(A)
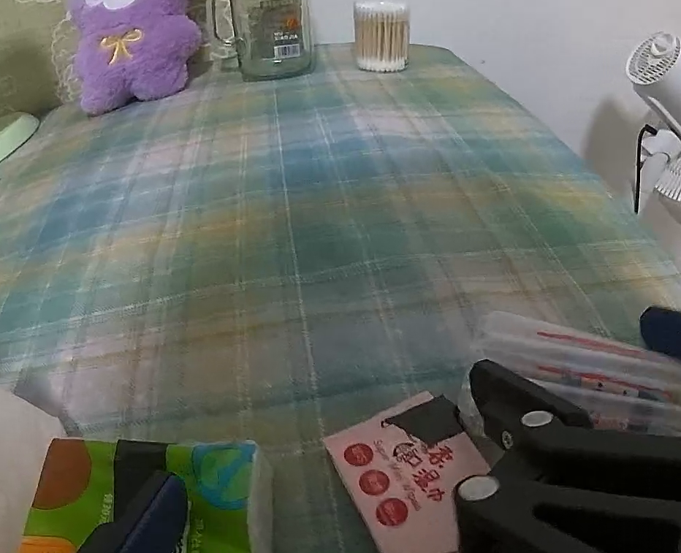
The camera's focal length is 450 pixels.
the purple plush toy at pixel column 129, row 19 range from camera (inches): 14
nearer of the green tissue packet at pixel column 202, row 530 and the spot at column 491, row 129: green tissue packet at pixel column 202, row 530
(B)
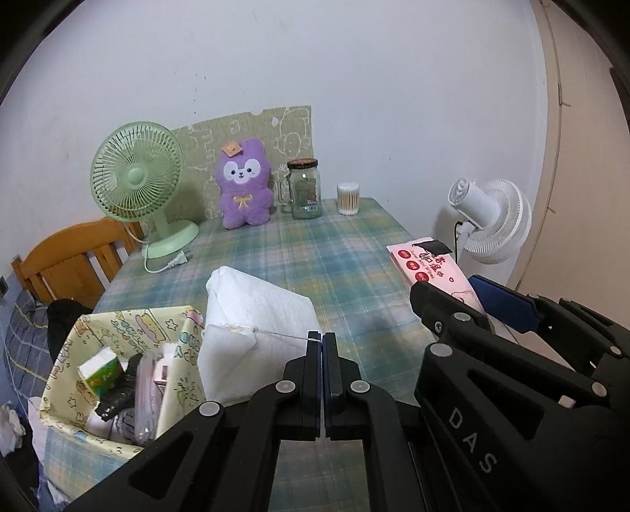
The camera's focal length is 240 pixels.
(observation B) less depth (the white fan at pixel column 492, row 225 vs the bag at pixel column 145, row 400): bag
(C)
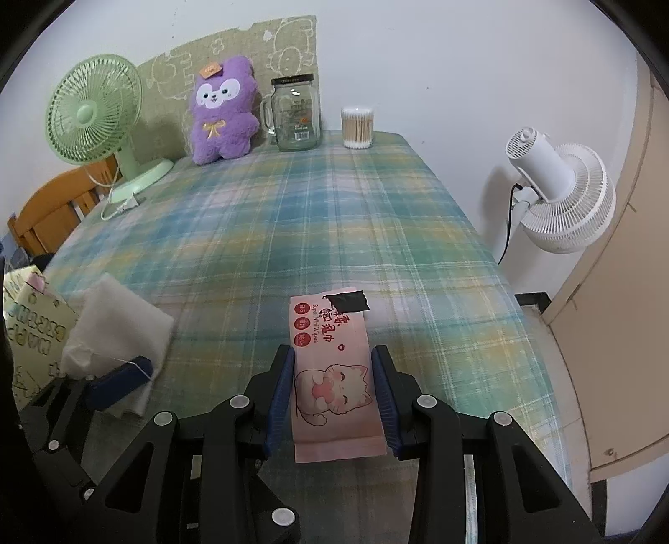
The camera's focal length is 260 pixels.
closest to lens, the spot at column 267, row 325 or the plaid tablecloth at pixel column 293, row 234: spot at column 267, row 325
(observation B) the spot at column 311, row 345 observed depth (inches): 4
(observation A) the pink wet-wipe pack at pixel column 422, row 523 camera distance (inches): 4
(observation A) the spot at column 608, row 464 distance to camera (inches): 3
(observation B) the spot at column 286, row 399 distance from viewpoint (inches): 3
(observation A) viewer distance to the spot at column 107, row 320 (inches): 7
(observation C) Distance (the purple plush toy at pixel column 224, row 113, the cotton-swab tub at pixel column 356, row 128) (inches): 9
